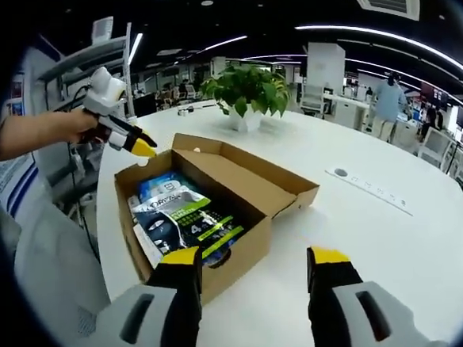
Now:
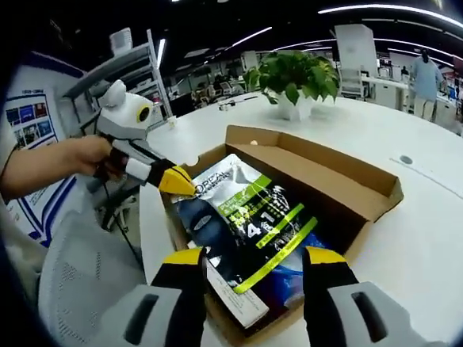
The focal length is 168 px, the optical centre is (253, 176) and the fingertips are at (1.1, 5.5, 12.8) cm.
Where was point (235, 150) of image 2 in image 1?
[178, 156]
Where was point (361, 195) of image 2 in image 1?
[275, 198]
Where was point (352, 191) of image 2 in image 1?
[268, 194]
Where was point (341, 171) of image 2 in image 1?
[269, 179]
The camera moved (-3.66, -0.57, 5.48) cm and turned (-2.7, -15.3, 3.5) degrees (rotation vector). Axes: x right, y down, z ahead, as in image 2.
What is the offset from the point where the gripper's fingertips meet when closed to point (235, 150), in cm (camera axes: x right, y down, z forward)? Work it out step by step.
In image 1: (178, 156)
Lens distortion: small
Without the rotation = (178, 156) rotated by (2.7, 15.3, -3.5) degrees = (226, 153)
Disparity in x = 226 - 235 = -9 px, too small to triangulate
Depth by eye ≈ 30.5 cm
Right of the camera ≈ -3.4 cm
Down from the camera ≈ -4.8 cm
From the fingertips = (right, down, depth) - fingertips = (-3.4, -4.8, 30.5) - (1.1, 5.5, 12.8) = (-4.5, -10.3, 17.7) cm
Between the fingers? no
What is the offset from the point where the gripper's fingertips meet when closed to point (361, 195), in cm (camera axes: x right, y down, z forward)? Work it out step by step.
In image 1: (275, 198)
Lens distortion: too large to triangulate
Depth by eye ≈ 19.1 cm
Right of the camera ≈ 14.5 cm
Down from the camera ≈ 2.6 cm
From the fingertips = (right, down, depth) - fingertips = (14.5, 2.6, 19.1) - (1.1, 5.5, 12.8) = (13.4, -2.9, 6.3) cm
Between the fingers? no
